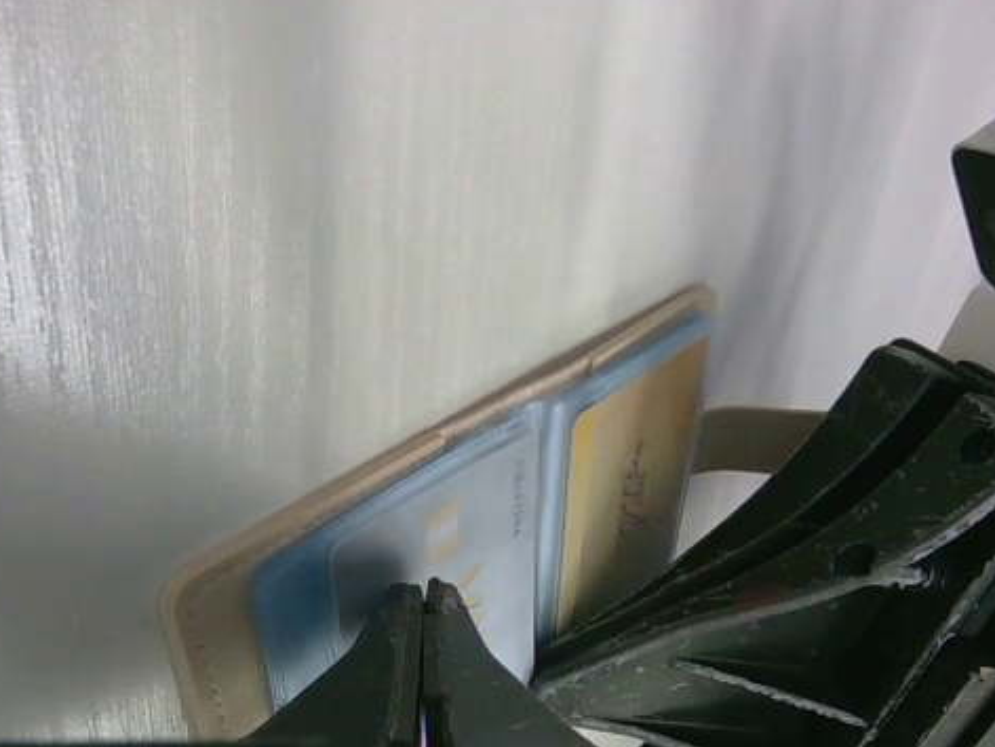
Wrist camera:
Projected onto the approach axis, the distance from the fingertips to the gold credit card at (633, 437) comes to 2.1 in.
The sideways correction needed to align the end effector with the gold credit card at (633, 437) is 1.9 in right.
